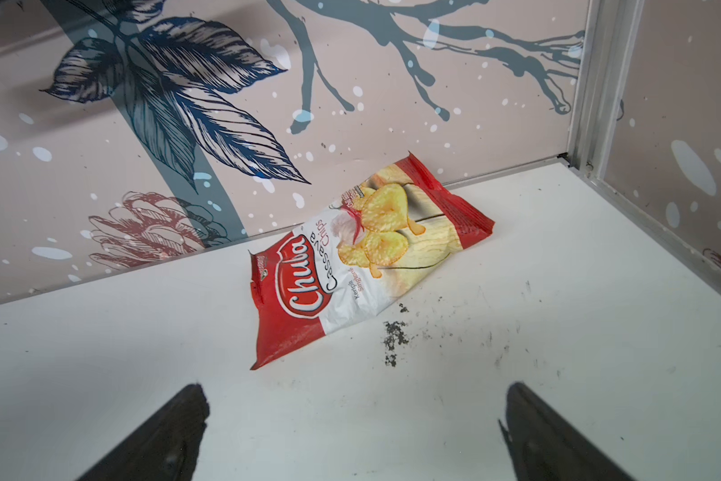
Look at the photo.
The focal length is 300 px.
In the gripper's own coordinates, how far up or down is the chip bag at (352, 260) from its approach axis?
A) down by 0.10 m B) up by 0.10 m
A)
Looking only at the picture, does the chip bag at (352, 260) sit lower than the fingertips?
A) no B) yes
A)
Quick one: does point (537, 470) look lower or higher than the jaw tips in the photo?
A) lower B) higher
A)
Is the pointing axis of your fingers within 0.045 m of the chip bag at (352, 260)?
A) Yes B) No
B)
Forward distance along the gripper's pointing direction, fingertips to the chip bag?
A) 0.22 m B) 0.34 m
A)
